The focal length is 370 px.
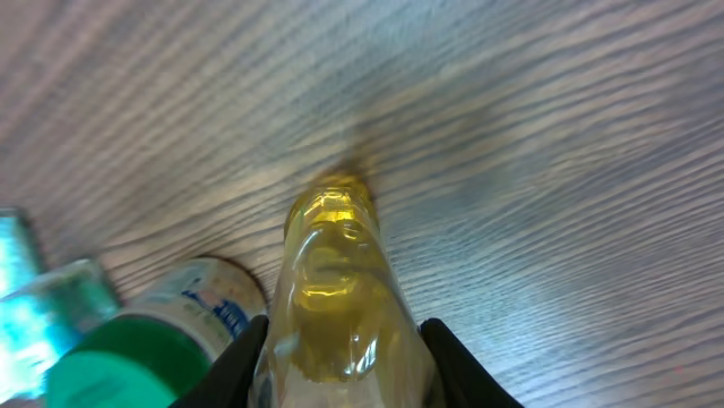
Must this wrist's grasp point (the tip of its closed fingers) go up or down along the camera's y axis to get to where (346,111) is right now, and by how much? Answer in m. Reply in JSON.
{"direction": "up", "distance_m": 0.079}

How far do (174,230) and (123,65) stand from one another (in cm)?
9.2

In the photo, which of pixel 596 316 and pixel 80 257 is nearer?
pixel 596 316

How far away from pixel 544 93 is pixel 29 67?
0.26m

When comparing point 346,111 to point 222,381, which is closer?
point 222,381

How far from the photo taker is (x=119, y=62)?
0.615ft

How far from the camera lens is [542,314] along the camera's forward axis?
0.646ft

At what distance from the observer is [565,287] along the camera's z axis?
190 millimetres

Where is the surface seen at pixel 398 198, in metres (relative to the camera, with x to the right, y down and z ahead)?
(0.020, -0.002, 0.189)

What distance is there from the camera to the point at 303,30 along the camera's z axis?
0.558 feet

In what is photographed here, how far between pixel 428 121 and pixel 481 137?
0.086ft

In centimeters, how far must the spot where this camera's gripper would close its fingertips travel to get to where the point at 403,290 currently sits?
11.2

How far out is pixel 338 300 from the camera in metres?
0.09

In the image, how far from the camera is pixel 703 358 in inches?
7.55

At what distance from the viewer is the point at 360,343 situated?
8.5cm

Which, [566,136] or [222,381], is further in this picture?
[566,136]

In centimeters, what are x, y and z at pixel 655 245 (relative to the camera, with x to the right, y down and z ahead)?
(14.5, 2.1, 17.7)

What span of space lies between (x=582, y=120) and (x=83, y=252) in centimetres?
29.0

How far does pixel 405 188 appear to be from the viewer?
0.19 m

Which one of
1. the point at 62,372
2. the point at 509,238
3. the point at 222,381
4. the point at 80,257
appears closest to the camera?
the point at 222,381

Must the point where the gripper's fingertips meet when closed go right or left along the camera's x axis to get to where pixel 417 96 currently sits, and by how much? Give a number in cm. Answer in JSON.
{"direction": "right", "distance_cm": 2.8}

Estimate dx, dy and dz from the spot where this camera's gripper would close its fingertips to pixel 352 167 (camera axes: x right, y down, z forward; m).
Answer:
(-0.003, -0.053, 0.092)

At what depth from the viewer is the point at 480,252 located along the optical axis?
0.627 feet

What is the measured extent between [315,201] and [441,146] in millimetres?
69

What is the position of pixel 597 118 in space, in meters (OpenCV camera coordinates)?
(0.107, -0.038, 0.164)

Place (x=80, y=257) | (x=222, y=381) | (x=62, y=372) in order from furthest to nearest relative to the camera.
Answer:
(x=80, y=257), (x=62, y=372), (x=222, y=381)

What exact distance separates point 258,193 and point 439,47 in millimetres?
117
